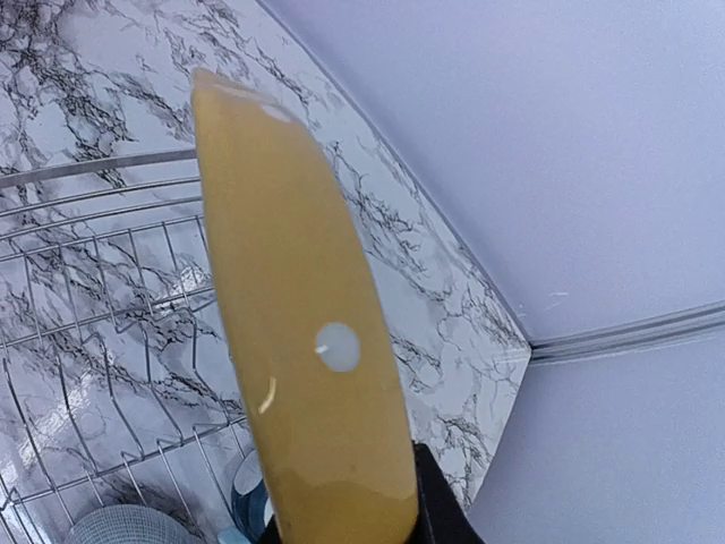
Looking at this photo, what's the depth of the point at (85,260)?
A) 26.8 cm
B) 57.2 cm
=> A) 26.8 cm
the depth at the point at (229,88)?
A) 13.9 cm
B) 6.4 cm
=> B) 6.4 cm
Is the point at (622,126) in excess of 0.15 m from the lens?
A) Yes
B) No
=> A) Yes
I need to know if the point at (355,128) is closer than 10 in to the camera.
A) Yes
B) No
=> B) No
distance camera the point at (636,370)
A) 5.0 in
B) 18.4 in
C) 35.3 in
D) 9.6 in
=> B) 18.4 in
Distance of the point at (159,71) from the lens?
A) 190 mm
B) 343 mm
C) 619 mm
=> B) 343 mm
